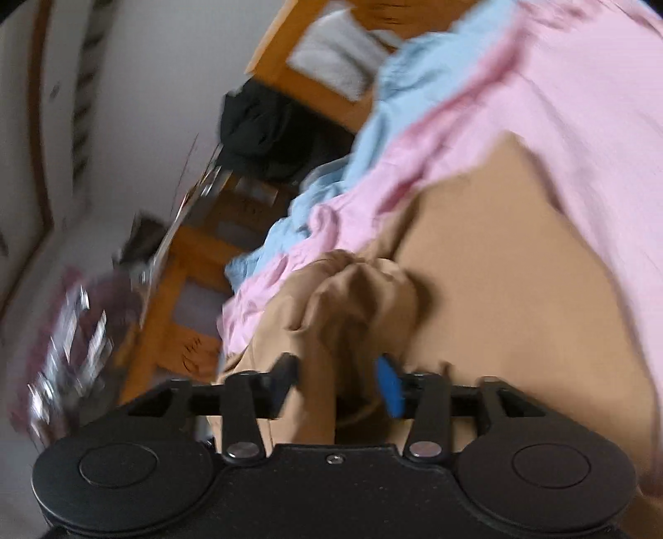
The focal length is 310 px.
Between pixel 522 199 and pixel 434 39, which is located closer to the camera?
pixel 522 199

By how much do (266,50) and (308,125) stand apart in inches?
15.94

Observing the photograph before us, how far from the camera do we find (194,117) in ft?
6.535

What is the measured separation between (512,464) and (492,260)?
149mm

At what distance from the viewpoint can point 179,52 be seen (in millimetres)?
1505

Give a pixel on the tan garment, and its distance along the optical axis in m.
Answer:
[497, 256], 0.170 m

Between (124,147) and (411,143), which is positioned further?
(124,147)

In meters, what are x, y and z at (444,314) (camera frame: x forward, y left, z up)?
(0.191, -0.070, -0.018)

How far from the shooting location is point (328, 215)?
1.378ft

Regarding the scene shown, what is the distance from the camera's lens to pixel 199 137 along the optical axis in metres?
2.155

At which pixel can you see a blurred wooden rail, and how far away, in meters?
(178, 291), 0.732 meters

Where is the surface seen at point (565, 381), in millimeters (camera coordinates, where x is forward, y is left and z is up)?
(103, -100, -42)

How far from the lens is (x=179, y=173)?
2445mm

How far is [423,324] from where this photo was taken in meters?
0.203

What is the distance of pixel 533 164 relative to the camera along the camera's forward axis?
0.164 meters

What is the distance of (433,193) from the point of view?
9.81 inches

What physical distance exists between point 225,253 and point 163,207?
8.448 feet

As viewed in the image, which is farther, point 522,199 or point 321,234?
point 321,234

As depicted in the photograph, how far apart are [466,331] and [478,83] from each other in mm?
248
